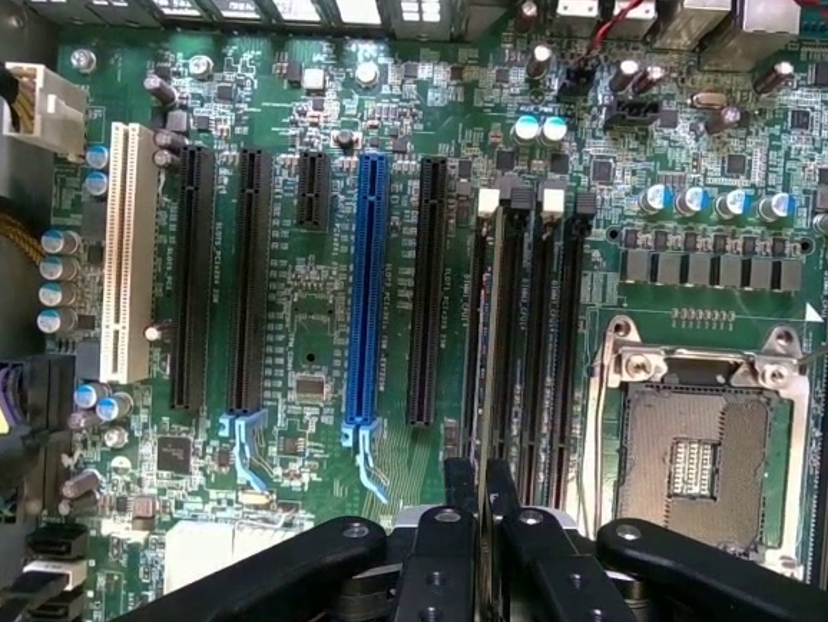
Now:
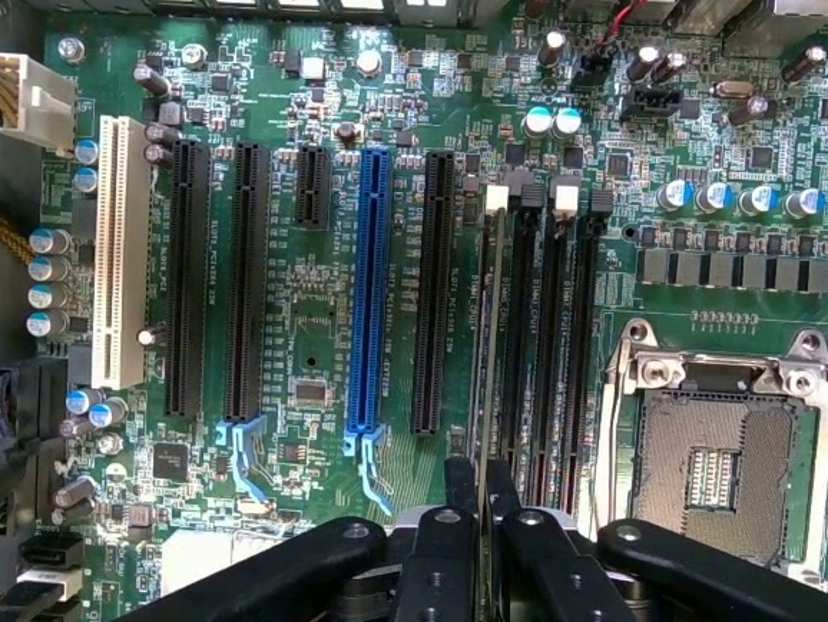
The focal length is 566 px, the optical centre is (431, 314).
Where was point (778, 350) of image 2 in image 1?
[754, 345]
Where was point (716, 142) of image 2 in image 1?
[694, 149]
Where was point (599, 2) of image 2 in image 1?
[583, 18]
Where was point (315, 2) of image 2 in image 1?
[317, 17]
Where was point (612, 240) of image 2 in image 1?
[597, 241]
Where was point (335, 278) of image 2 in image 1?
[334, 278]
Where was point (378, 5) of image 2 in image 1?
[376, 20]
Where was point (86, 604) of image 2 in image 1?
[90, 594]
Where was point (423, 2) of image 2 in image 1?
[418, 17]
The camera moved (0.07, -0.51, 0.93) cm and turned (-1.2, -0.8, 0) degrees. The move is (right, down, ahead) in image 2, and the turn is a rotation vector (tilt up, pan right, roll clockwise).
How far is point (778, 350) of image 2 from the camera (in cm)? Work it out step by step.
Same point in image 1: (754, 345)
Lens distortion: small
Corrected for the turn = (754, 345) rotated by (1.2, 0.8, 0) degrees = (764, 333)
Disparity in y = 333 - 350 = -17 px
Pixels from centre = 333 - 314 = 19 px
Depth = (focal length * move down - pixels from centre * move ahead) / disparity = (566 * (-0.51) - 19 * 0.93) / (-17) = (-288.66 - 17.67) / (-17) = -306.33 / (-17) = 18.0 cm
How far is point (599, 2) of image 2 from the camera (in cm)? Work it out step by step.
Same point in image 1: (583, 18)
Lens distortion: small
Corrected for the turn = (583, 18) rotated by (1.2, 0.8, 0) degrees = (593, 2)
Disparity in x = 593 - 599 = -6 px, too small to triangulate
Estimated depth ~ 16.7 cm
